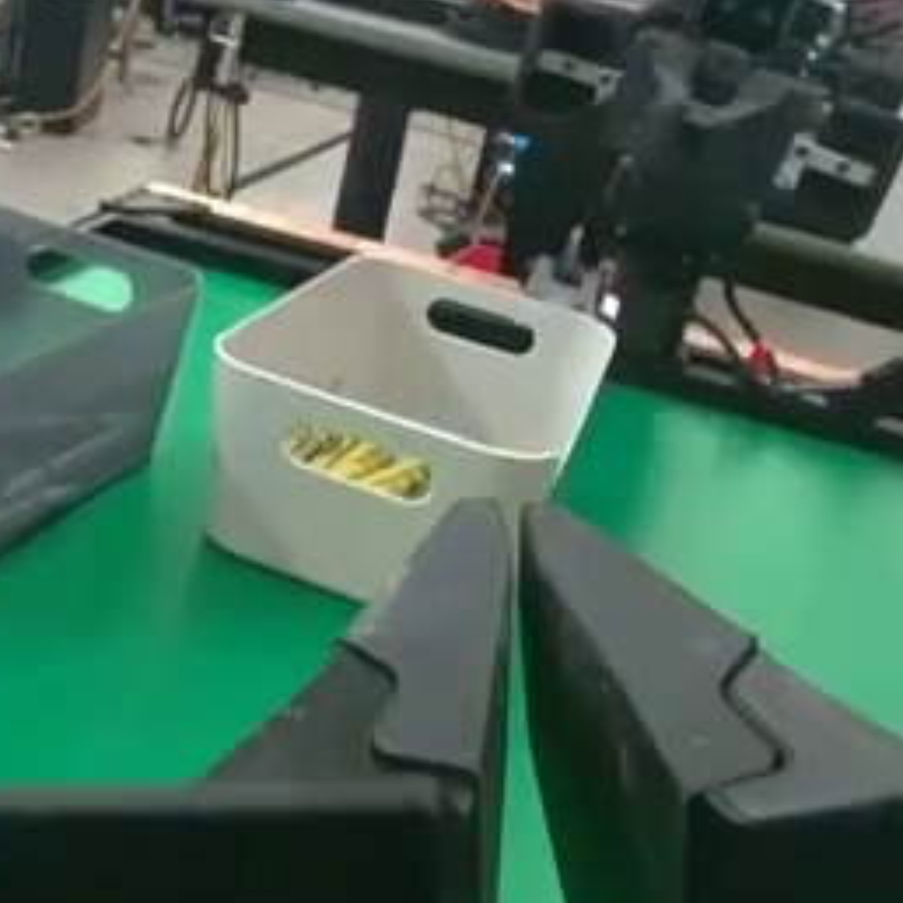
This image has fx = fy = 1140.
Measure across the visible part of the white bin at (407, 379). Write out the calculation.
True size ≈ 12.9 cm
Edges: (214, 379), (556, 482)
Size in pixels = √((556 - 214)² + (482 - 379)²) = 357 px
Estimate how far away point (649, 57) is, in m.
0.536
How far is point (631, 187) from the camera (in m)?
0.695
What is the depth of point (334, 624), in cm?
41.3
